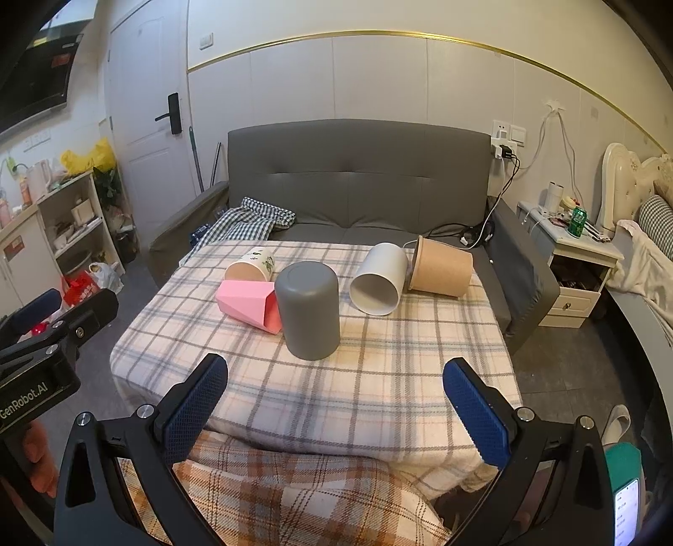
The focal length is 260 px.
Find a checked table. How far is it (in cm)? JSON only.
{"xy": [378, 378], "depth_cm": 27.6}
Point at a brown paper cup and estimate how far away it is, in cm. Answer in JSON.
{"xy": [442, 271], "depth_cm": 34.7}
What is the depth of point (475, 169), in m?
0.839
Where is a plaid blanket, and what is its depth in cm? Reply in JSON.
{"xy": [294, 496], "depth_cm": 15.1}
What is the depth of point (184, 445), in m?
0.062
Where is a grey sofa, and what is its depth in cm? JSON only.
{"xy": [357, 189], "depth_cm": 98.7}
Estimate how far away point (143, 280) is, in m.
1.341
